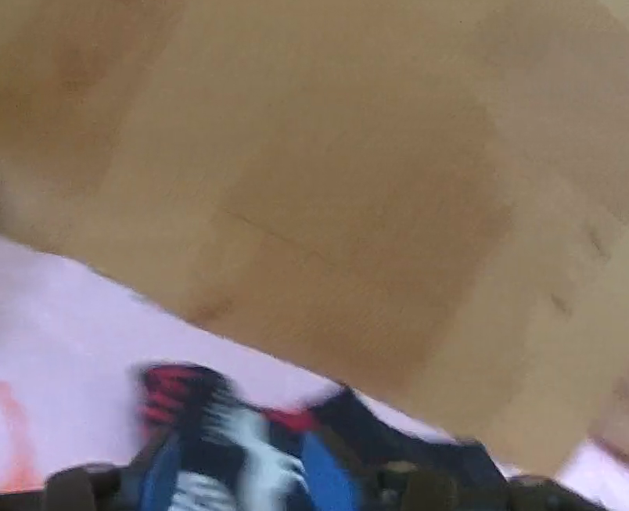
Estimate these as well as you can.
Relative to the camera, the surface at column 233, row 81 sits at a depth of 13.7 inches.
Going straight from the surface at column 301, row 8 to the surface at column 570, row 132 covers 8.1 inches.
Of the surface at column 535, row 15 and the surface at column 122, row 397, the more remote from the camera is the surface at column 535, row 15.
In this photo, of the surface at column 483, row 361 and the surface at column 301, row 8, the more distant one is the surface at column 483, row 361.
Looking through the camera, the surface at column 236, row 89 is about 13.8 inches away.
